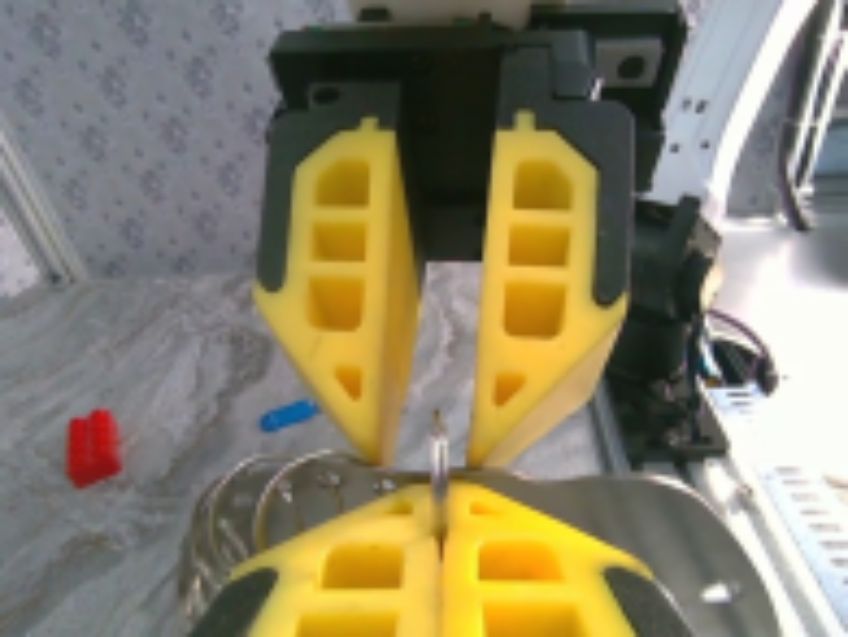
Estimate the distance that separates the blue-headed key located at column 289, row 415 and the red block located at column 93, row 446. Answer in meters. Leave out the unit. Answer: 0.15
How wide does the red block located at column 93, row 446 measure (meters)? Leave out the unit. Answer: 0.04
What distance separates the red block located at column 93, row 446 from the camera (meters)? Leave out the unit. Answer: 0.40
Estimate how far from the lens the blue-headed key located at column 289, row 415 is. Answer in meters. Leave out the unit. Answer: 0.43
